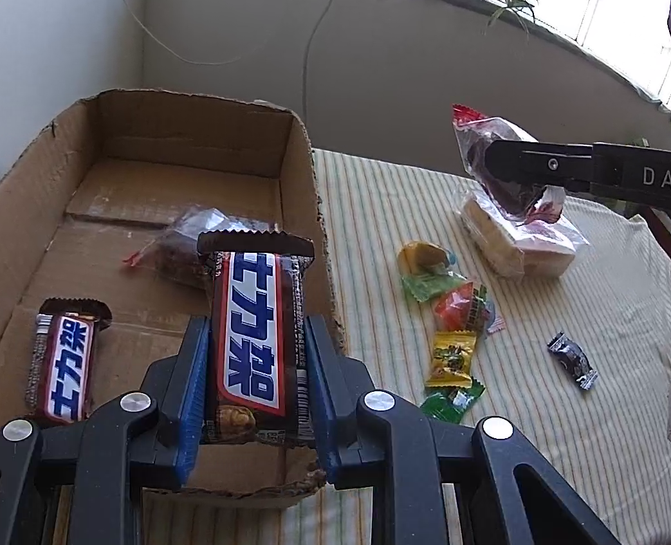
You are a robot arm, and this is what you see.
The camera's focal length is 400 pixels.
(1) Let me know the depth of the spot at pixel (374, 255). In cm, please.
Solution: It's about 28.7 centimeters away.
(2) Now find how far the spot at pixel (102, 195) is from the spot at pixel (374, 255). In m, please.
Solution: ~0.201 meters
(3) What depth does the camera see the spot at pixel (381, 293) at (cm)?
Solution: Its depth is about 26.4 centimeters.
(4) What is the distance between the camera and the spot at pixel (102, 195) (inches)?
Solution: I'd estimate 9.4 inches.
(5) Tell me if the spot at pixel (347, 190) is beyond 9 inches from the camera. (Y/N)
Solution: Y
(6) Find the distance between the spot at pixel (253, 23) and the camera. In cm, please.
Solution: Estimated at 54.1 centimeters.
